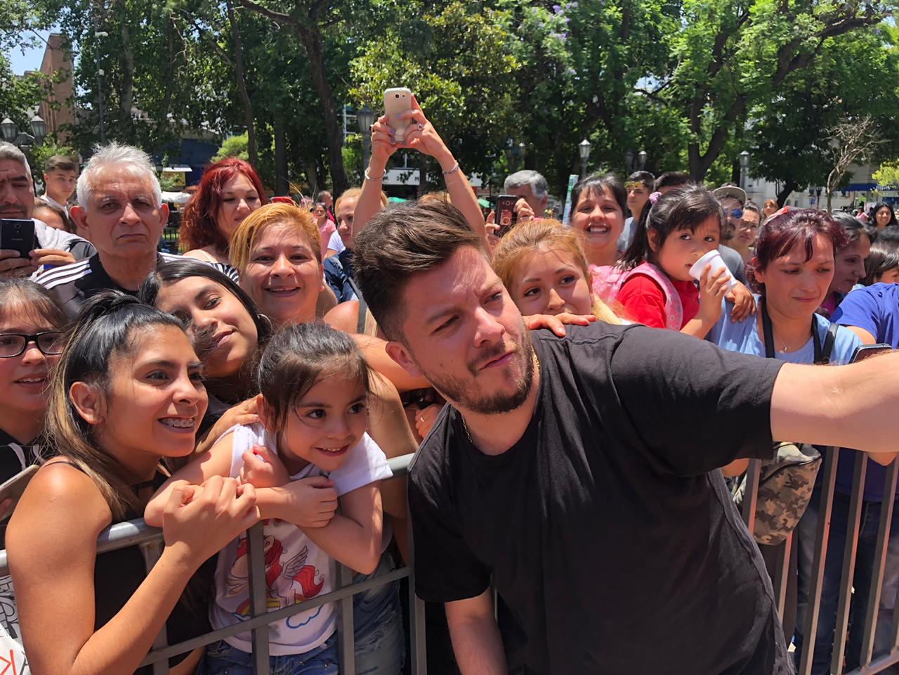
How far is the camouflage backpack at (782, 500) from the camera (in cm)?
213.3
